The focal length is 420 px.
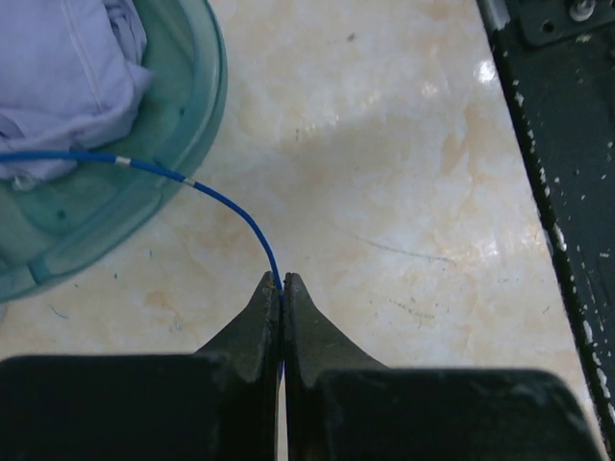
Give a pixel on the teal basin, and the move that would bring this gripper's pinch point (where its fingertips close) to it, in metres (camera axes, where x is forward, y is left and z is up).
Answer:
(200, 86), offset (0.072, 0.049, 0.097)

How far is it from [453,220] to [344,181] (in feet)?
0.258

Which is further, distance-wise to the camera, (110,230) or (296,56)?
(296,56)

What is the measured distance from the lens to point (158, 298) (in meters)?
0.311

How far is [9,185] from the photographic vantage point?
319 mm

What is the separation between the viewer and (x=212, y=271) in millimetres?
307

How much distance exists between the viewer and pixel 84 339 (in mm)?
318

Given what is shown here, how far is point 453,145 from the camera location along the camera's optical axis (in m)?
0.289

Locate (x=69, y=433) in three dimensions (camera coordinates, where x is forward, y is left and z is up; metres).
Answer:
(0.029, 0.018, -0.015)

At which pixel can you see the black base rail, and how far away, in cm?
(601, 192), 27.7 cm

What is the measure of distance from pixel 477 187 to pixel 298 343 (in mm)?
238

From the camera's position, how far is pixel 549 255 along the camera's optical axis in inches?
11.14

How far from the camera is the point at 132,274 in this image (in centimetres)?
31.3

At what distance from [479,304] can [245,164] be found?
191mm

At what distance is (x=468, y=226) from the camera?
0.288 m

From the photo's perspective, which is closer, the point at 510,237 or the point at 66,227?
the point at 510,237

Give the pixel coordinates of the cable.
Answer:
(234, 206)

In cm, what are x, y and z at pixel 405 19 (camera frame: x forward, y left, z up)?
(29.2, -6.7, 14.7)

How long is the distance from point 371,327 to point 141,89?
0.739ft

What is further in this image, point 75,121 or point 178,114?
point 178,114
